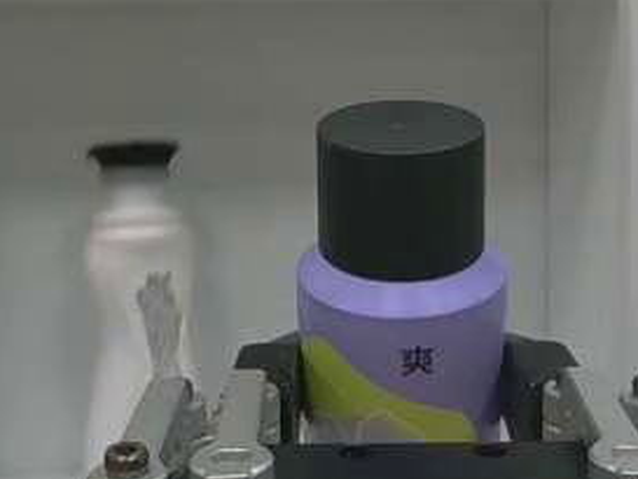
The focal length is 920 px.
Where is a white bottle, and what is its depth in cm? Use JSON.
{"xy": [141, 246], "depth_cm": 34.0}
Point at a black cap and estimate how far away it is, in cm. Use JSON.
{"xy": [129, 153], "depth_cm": 34.4}
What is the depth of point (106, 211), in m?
0.343
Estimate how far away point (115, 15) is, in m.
0.393
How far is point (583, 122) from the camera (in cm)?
35.4
